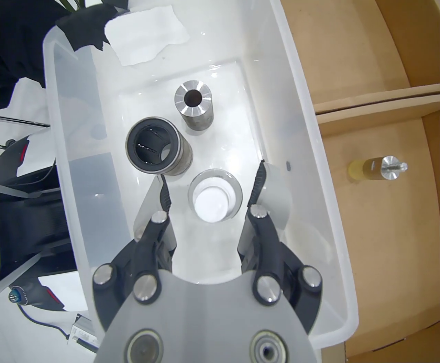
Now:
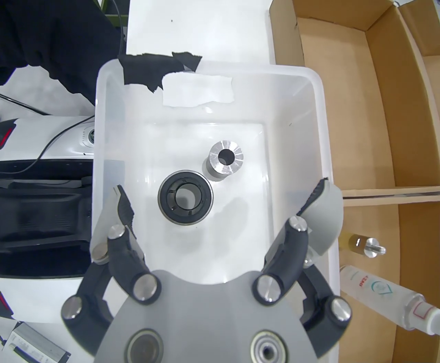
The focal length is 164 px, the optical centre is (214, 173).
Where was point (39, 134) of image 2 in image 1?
[50, 144]
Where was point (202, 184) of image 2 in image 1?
[167, 127]
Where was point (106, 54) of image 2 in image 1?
hidden
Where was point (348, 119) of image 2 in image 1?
[340, 31]
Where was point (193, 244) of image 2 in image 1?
[189, 202]
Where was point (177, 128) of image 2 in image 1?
[149, 90]
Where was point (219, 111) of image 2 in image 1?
[183, 57]
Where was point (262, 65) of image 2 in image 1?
out of view
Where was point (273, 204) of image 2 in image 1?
[266, 145]
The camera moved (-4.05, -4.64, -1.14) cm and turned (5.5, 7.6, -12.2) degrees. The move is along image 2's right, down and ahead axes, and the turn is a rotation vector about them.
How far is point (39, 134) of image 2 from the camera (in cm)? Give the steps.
Same point in image 1: (50, 144)
Lens distortion: too large to triangulate
Depth by eye ≈ 41.1 cm
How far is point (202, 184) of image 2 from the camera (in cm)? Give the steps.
Same point in image 1: (167, 127)
Lens distortion: small
Without the rotation = (167, 127) rotated by (-5.5, -7.6, 12.2) degrees = (154, 131)
Shift in y = 131 − 184 = -53 px
Pixels from centre = 131 − 173 = -42 px
Depth = (focal length × move down − pixels from centre × move ahead) ÷ shift = (164 × (-4.64) − (-42) × (-1.14)) ÷ (-53) = (-760.96 − 47.88) ÷ (-53) = -808.84 ÷ (-53) = 15.3 cm
